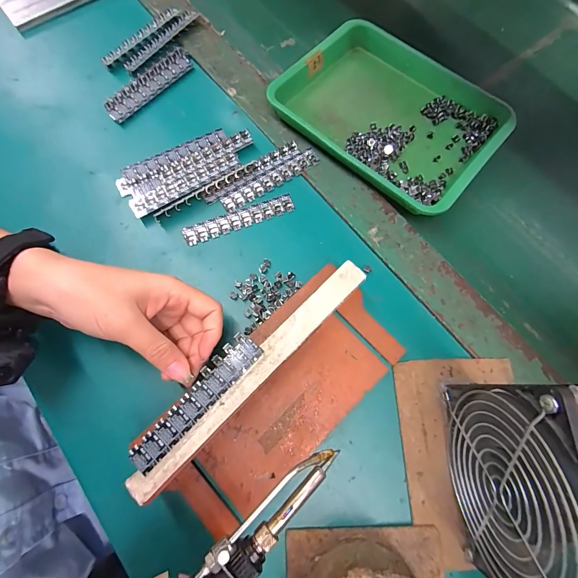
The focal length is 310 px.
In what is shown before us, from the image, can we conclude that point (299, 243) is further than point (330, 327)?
Yes

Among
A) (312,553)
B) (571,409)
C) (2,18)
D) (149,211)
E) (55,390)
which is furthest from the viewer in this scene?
(2,18)

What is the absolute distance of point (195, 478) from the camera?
0.231 meters

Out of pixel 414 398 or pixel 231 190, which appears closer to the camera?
pixel 414 398

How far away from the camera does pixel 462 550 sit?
22.4 cm

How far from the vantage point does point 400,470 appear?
0.241 metres

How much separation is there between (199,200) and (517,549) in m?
0.339

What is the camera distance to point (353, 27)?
351 millimetres

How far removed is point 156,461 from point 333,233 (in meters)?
0.232

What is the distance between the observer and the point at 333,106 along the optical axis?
0.341 metres

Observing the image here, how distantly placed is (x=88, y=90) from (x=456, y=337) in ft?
1.448

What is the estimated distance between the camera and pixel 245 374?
222 mm

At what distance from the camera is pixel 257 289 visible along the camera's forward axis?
278mm

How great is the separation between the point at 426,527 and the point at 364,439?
0.070m

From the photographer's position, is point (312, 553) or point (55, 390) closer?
point (312, 553)

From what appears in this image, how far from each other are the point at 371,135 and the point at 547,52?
0.280 m

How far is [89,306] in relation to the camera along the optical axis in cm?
19.7

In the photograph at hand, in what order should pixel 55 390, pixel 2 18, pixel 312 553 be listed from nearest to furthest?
pixel 312 553
pixel 55 390
pixel 2 18

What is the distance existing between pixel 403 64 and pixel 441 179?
15.2 cm

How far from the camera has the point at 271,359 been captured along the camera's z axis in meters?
0.226

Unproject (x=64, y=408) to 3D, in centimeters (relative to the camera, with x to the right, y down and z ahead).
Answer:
(-18.1, 9.7, 25.2)

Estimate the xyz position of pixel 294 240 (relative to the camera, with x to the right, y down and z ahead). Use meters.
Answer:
(0.005, -0.046, 0.297)

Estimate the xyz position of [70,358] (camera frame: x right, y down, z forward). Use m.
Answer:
(-0.179, 0.057, 0.256)
